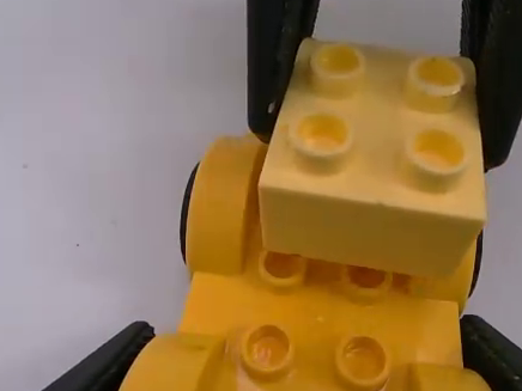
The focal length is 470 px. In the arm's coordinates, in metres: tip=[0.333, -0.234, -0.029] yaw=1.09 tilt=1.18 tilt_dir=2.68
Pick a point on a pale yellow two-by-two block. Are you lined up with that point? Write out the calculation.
Pale yellow two-by-two block: at (375, 117)
Going straight down, the gripper lands at: (303, 344)
Error right in the image ≈ 0.014 m
Error up in the image ≈ 0.020 m
Image right, in the arm's axes = (cos(yaw), sin(yaw)) = (cos(1.09), sin(1.09)) = (0.462, 0.887)
Image up, in the arm's axes = (-sin(yaw), cos(yaw)) = (-0.887, 0.462)
Move = error right × image right + error up × image up = 0.014 × (0.462, 0.887) + 0.020 × (-0.887, 0.462) = (-0.011, 0.022) m
Goal = tip + move = (0.333, -0.234) + (-0.011, 0.022) = (0.322, -0.212) m
Distance to move = √((-0.011)² + 0.022²) = 0.025 m
Lined up (within 0.02 m)? 0.025 ≥ 0.02, so no
